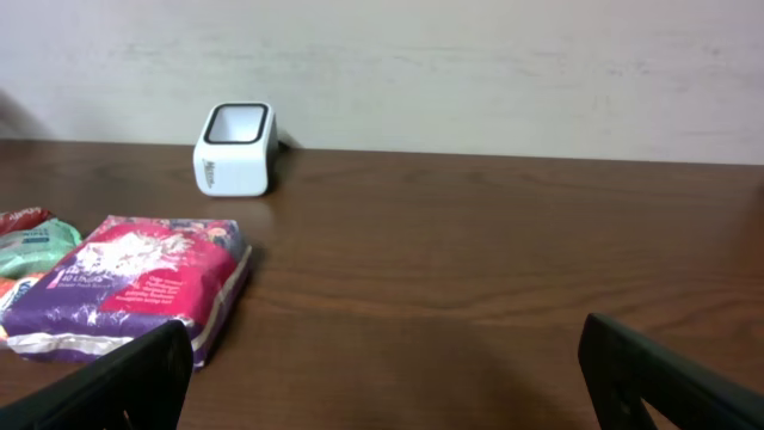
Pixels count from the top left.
would 10 centimetres of forward travel leave the gripper short of the teal packet
Reply YES or NO.
Answer: YES
Quick one: lateral offset from the jaws to the teal packet? Use centimeters.
Answer: 30.2 centimetres left
